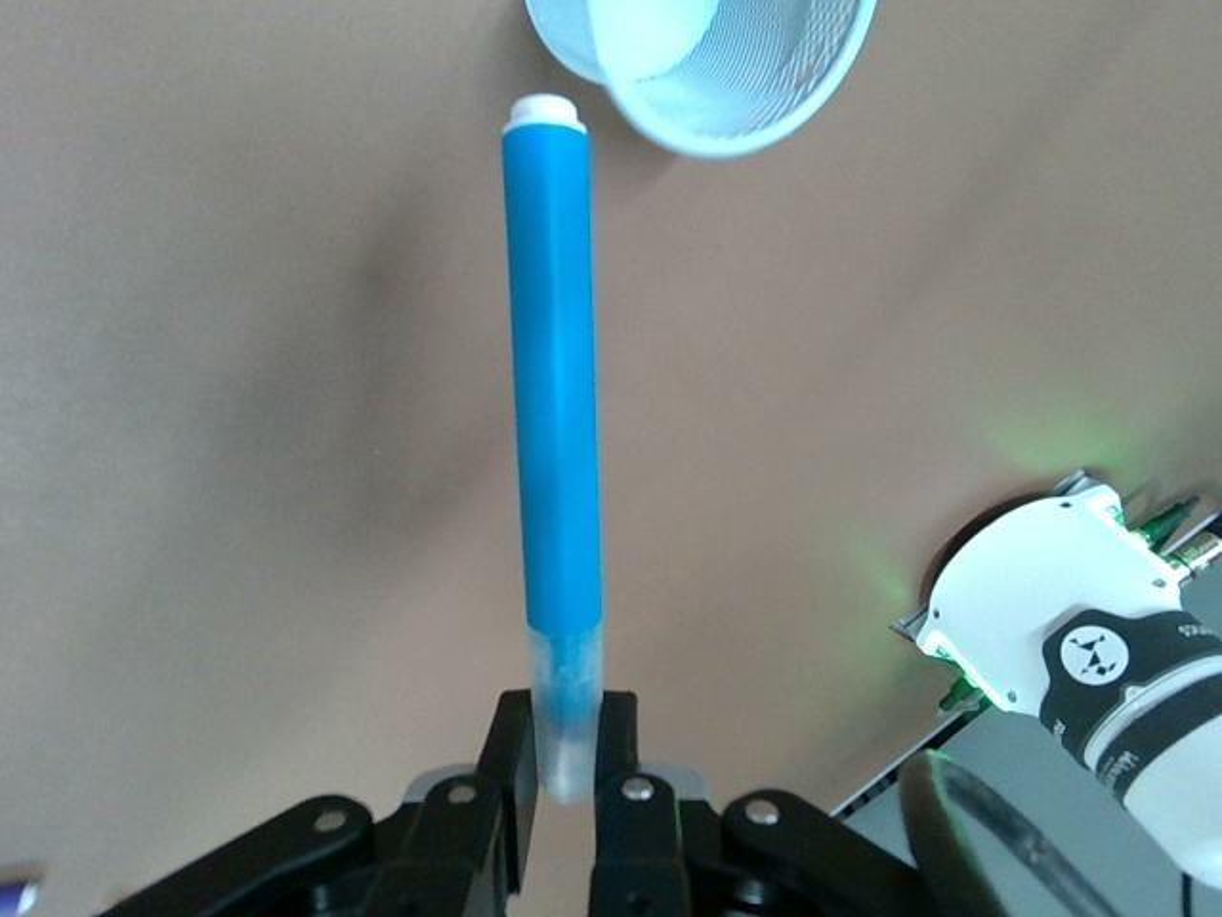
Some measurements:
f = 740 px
<question>What gripper opening do I need for the blue marker?</question>
<answer>0.6 inches</answer>
<question>The blue marker: how long?
[A] 2.5 inches [B] 5.2 inches</question>
<answer>[B]</answer>
<question>Give the depth of the blue marker relative to the camera.
[A] 5.0 inches [B] 3.2 inches</question>
<answer>[A]</answer>
